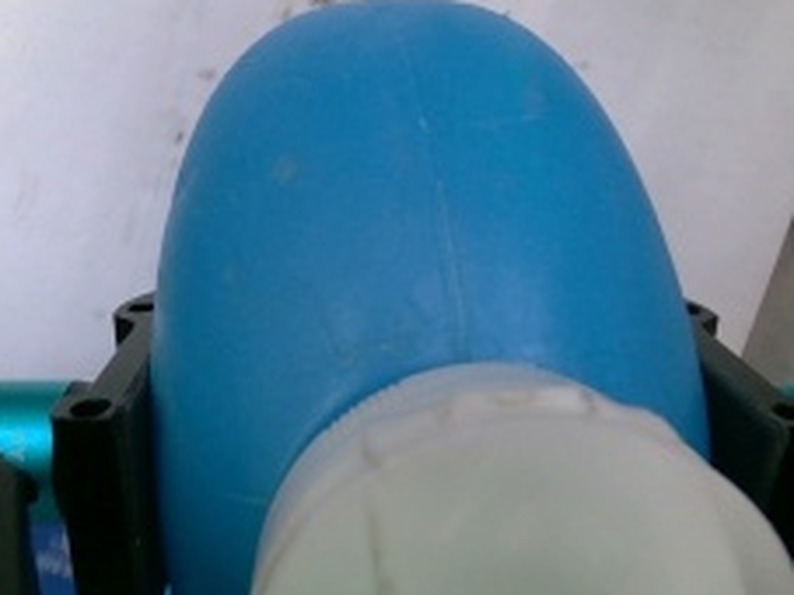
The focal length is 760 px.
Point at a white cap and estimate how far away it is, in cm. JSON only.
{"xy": [526, 586], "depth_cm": 5.2}
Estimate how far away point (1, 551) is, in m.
0.06
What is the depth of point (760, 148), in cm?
36.1
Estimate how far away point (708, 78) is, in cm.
35.6
